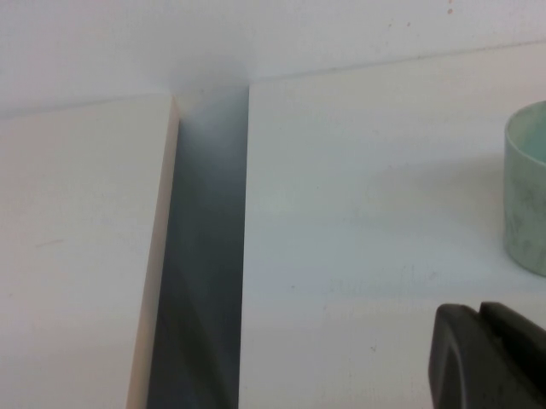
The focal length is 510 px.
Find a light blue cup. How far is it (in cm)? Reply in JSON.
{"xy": [525, 127], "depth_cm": 32.7}
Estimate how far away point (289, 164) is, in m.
0.468
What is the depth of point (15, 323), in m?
0.380
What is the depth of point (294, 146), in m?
0.491
